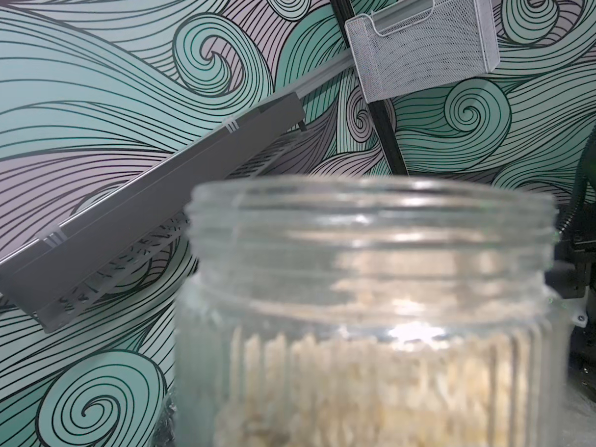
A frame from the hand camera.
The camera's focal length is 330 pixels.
Taking 30 cm as the threshold, is the spot at (506, 59) beyond it from the camera? Yes or no?
Answer:
yes
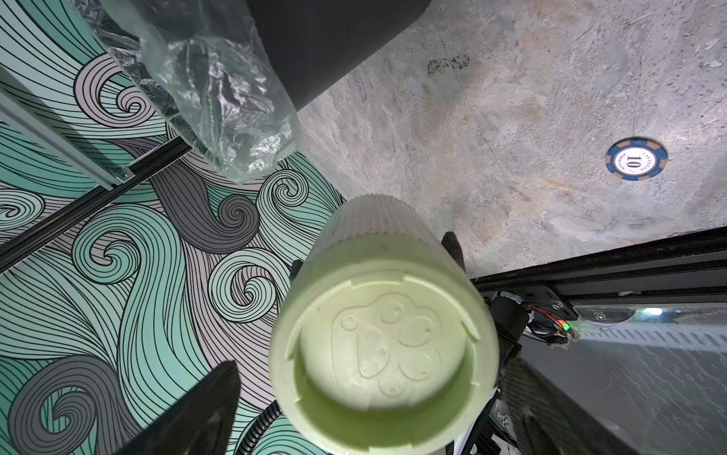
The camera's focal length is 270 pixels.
Taking 20 cm as the threshold, is the spot at (59, 122) beyond it from the camera? Yes or no?
Answer:
yes
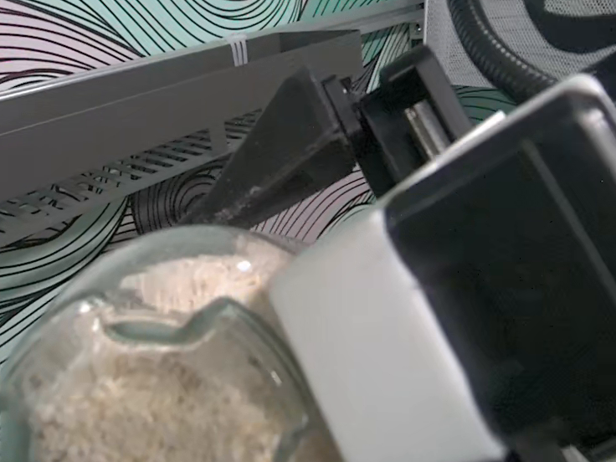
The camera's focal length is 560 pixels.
Taking 100 cm as the threshold, is the spot at (243, 23) beyond it from the camera? Yes or no?
Answer:
no
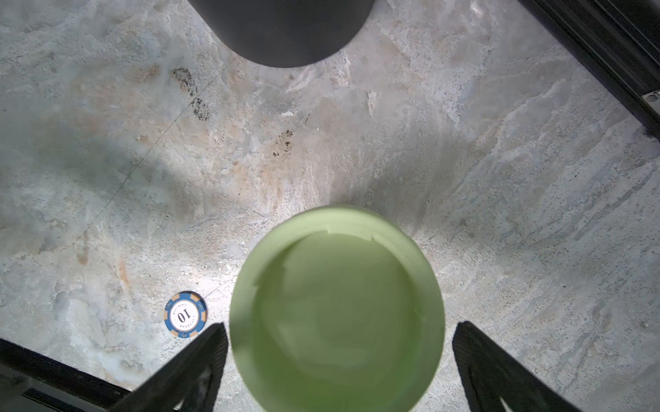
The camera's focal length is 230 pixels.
Taking 39 cm as the threshold, is the spot at (577, 58) beyond it from the camera? Yes or no?
Answer:
no
